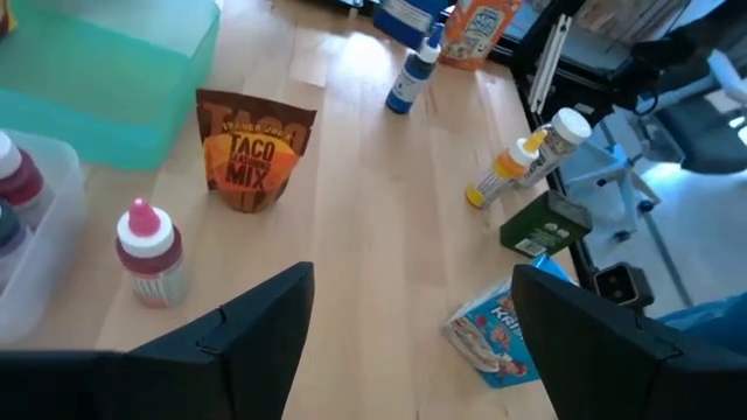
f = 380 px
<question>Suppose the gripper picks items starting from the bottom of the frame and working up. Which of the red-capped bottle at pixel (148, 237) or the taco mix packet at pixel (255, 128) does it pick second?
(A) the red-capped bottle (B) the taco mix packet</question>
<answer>(B)</answer>
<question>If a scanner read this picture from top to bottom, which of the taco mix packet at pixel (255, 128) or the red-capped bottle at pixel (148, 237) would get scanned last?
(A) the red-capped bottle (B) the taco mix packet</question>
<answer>(A)</answer>
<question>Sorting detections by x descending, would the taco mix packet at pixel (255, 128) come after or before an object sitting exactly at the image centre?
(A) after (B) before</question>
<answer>(A)</answer>
